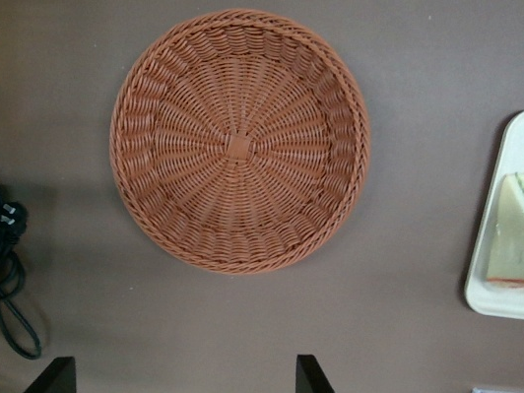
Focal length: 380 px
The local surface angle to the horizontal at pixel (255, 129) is 1 deg.
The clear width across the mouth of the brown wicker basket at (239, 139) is 28 cm.
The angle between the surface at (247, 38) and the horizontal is 62 deg.
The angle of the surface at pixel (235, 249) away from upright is 39 deg.
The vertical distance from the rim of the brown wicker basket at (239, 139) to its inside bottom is 5 cm.
